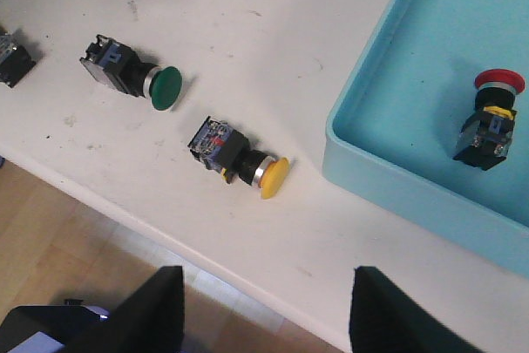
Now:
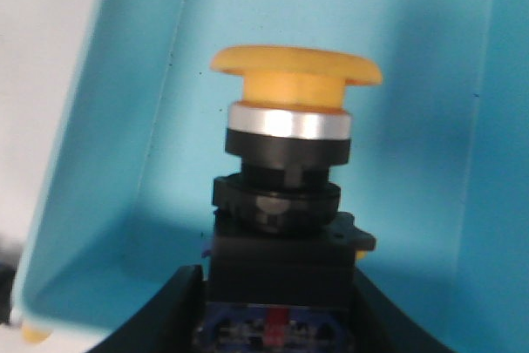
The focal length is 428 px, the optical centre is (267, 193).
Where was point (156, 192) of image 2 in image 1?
[362, 121]
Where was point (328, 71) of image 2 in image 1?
moved
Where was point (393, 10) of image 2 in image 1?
out of view
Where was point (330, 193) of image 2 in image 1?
moved
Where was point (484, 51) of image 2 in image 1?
out of view
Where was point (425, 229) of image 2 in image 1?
out of view
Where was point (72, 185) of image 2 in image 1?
[362, 70]
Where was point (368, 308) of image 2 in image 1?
on the gripper
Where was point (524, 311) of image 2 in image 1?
out of view
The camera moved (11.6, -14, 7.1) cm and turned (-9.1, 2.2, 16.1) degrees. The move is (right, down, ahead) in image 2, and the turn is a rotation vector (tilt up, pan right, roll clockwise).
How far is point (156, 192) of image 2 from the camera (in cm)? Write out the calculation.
Match in image 1: (362, 121)
Lens distortion: small
With the camera's turn undone = (362, 121) rotated by (9.1, -2.2, -16.1) degrees = (315, 28)
Parallax in y = 28 - 192 = -164 px
Pixels from centre = 28 - 193 = -165 px
Depth = (focal length * move down - pixels from centre * move ahead) / parallax = (428 * (-14) - (-165) * 7.1) / (-164) = (-5992 - (-1171.5)) / (-164) = -4820.5 / (-164) = 29.4 cm
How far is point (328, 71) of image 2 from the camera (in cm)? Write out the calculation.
Match in image 1: it moved, so can't triangulate
Depth ≈ 8.8 cm
